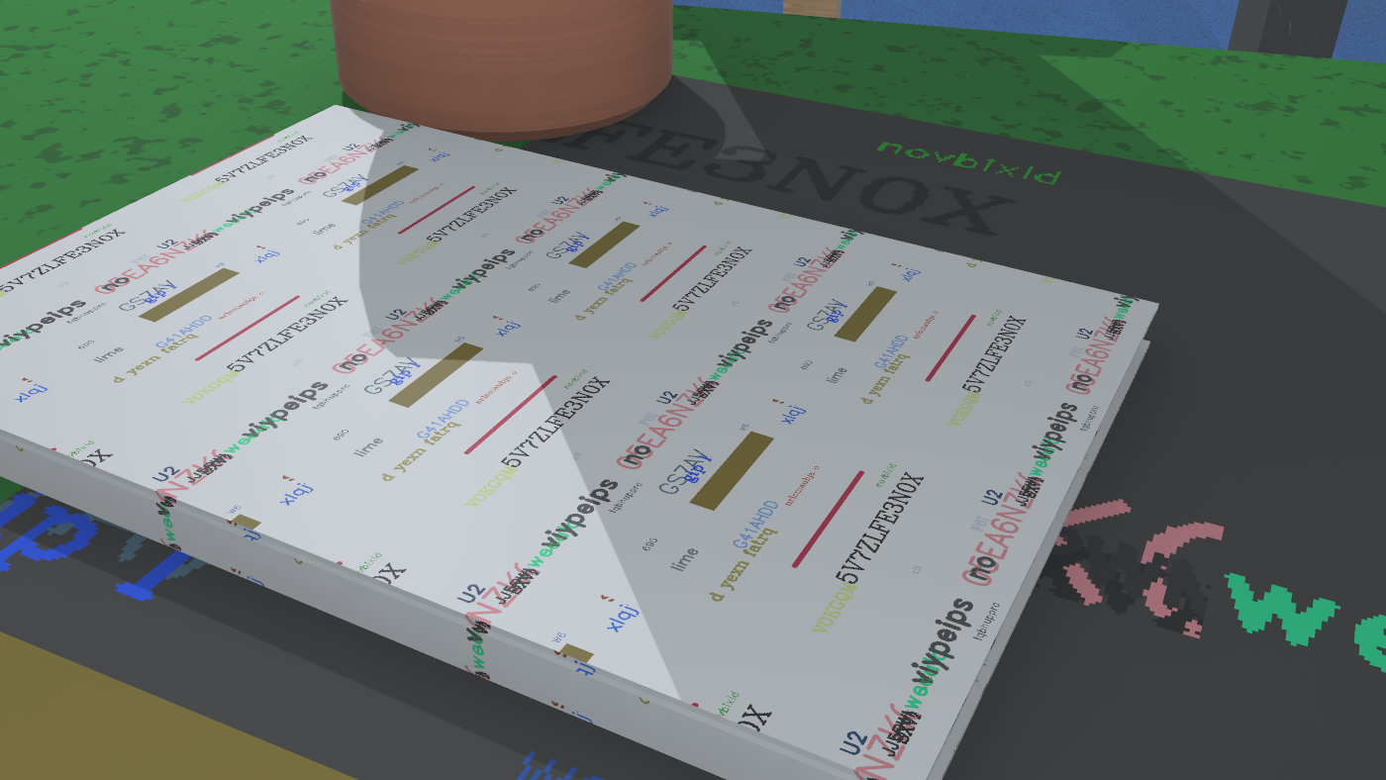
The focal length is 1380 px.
[request] Is it the case that pixel (586,366) lies farther from the camera than pixel (1008,551)?
[reply] Yes
[request] Which is at less depth: pixel (331,150) or pixel (587,670)?
[reply] Pixel (587,670)
[request] Distance of pixel (486,451) relative to pixel (587,670)? No need to be exact. Write numbers in words.
[reply] Five centimetres
[request] Find the distance between pixel (414,252) and pixel (1335,314). No need to be exact. Write numbers in words.
[reply] Eighteen centimetres
[request] At what distance from the camera does pixel (414,252) appear? No need to be exact. Write numbers in words.
[reply] Twenty-six centimetres
